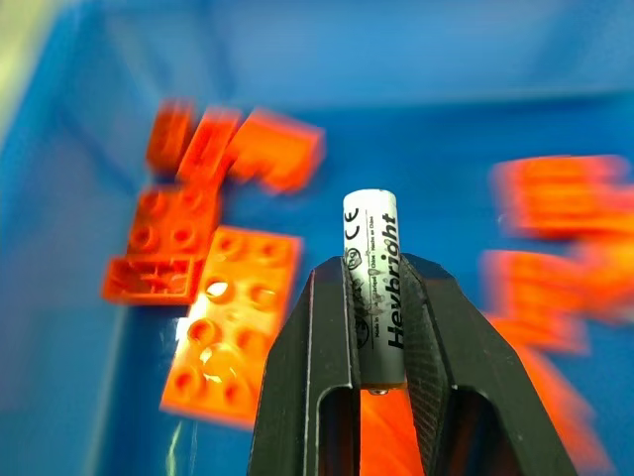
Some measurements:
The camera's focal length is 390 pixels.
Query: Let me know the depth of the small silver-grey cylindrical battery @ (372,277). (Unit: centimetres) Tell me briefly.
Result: The z-distance from the camera to the small silver-grey cylindrical battery @ (372,277) is 9.3 centimetres.
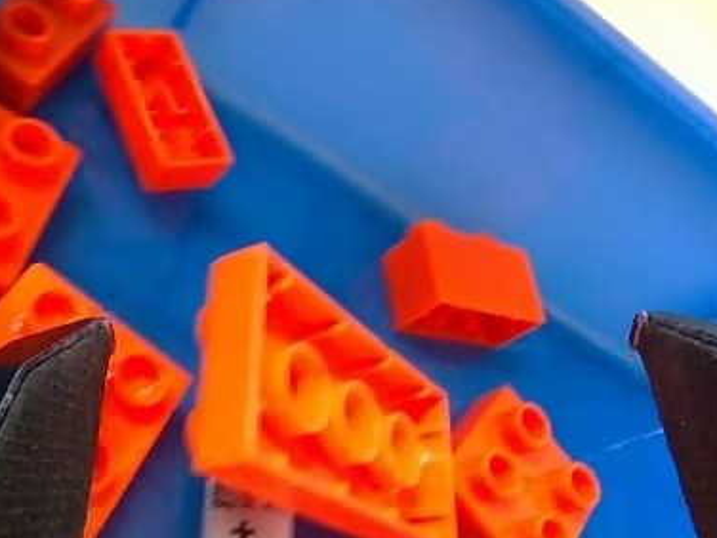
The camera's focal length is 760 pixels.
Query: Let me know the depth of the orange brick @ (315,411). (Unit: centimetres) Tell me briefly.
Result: The z-distance from the camera to the orange brick @ (315,411) is 11.8 centimetres.
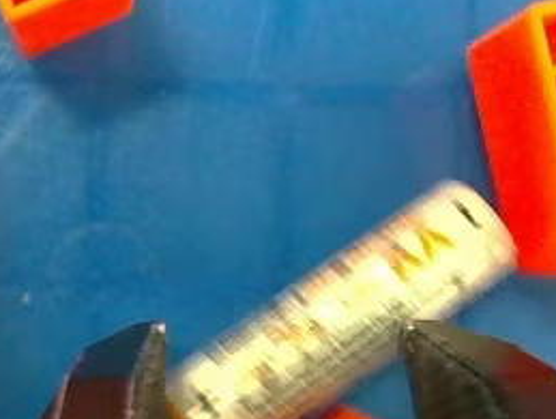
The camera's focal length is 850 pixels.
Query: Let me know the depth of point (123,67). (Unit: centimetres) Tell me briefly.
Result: The z-distance from the camera to point (123,67) is 12.2 centimetres.
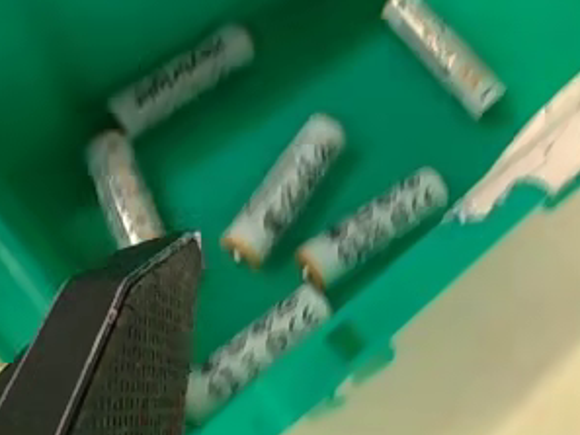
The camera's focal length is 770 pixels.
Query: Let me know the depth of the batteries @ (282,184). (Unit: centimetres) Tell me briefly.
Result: The z-distance from the camera to the batteries @ (282,184) is 22.3 centimetres.
